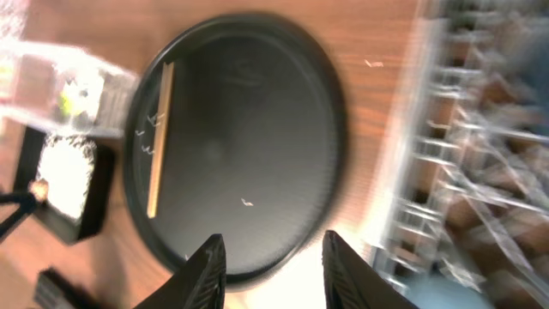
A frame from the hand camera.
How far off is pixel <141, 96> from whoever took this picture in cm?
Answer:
45.7 cm
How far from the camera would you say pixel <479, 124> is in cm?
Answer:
23.8 cm
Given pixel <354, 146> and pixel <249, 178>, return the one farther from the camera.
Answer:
pixel <249, 178>
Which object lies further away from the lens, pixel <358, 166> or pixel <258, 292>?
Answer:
pixel <258, 292>
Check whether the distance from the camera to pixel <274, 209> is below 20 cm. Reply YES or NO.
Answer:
NO
